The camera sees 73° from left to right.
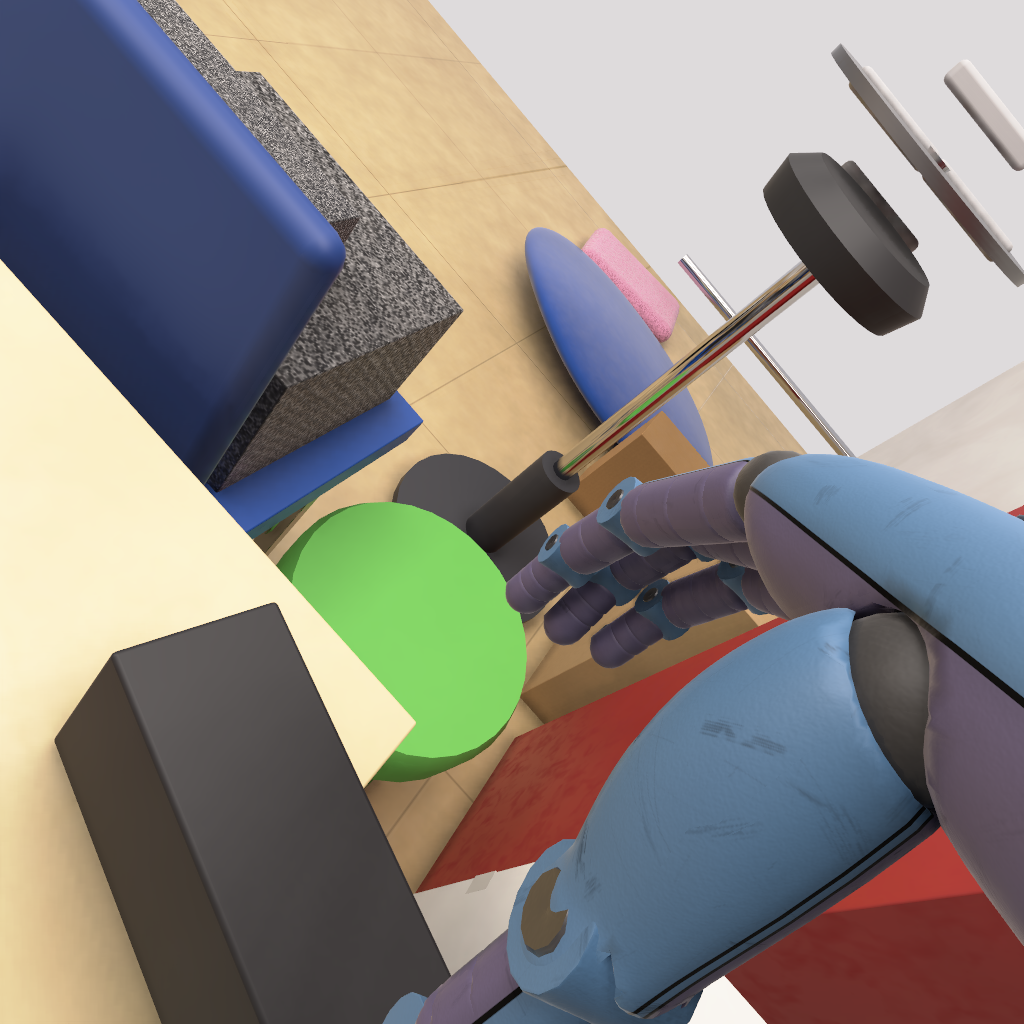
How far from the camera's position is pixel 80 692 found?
0.981 ft

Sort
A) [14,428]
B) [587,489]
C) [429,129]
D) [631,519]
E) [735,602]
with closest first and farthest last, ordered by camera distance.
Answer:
[631,519], [735,602], [14,428], [587,489], [429,129]

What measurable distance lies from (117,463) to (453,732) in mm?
608

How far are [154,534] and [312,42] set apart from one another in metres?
2.557

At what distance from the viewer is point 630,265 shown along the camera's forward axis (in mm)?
2845

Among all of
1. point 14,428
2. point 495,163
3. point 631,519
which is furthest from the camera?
point 495,163

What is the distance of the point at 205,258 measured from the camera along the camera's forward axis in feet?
1.236

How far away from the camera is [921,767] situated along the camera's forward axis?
75mm

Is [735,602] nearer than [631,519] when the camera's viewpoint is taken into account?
No

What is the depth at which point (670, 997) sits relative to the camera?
0.089 meters

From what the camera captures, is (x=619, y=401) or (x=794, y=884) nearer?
(x=794, y=884)

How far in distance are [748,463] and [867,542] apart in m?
0.047

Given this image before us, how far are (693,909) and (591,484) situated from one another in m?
1.805

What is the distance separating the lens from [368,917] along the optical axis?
230 mm

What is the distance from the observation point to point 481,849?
1.082 metres

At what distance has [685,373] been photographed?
117.6 centimetres

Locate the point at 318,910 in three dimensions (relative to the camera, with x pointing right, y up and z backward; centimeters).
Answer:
(-6.2, -12.7, -22.2)

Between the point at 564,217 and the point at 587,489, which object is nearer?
the point at 587,489

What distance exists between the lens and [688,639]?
120.1 cm

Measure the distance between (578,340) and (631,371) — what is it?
231mm

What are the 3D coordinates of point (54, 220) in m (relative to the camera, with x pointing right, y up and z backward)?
(-0.276, 0.176, -0.419)

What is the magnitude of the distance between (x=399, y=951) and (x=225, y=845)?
0.069m

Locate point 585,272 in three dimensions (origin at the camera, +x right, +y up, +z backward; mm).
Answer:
(251, 818, -2373)
